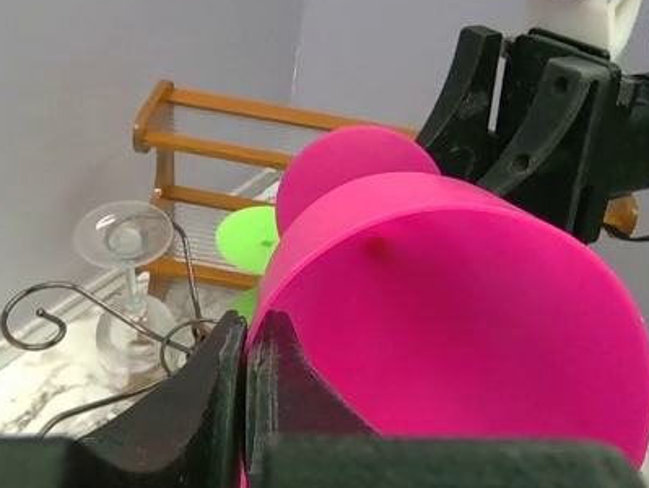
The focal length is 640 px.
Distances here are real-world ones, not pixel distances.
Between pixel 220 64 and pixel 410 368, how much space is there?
0.758 metres

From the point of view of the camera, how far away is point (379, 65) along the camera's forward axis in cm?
94.7

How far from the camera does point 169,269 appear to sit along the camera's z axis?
2.230 feet

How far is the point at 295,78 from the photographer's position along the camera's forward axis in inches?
41.32

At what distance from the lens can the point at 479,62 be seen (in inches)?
11.86

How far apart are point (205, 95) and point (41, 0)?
0.610 feet

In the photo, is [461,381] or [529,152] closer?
[461,381]

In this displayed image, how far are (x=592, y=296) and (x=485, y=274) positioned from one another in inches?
1.34

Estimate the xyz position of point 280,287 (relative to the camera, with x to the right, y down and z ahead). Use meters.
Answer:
(-0.009, 0.009, 0.131)

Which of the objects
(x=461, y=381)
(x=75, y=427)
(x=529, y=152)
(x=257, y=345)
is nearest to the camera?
(x=257, y=345)

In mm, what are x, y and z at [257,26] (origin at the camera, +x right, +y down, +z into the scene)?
(-95, -308, 901)

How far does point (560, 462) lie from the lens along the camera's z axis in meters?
0.034

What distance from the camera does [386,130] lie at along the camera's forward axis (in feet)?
0.870

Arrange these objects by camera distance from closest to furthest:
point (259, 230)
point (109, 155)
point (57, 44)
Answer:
point (259, 230) → point (57, 44) → point (109, 155)

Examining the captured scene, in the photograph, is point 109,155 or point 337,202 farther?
point 109,155

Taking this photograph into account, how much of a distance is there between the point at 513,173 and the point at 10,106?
21.52 inches

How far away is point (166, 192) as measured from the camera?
74.9cm

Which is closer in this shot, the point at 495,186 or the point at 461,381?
the point at 461,381

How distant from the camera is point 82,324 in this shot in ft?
2.623

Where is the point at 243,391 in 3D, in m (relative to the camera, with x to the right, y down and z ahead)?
(-0.013, 0.024, 0.103)

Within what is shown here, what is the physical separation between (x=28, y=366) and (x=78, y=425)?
10.8 cm

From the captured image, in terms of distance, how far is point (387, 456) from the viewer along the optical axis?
0.109 feet

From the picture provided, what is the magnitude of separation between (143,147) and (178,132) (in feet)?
0.324
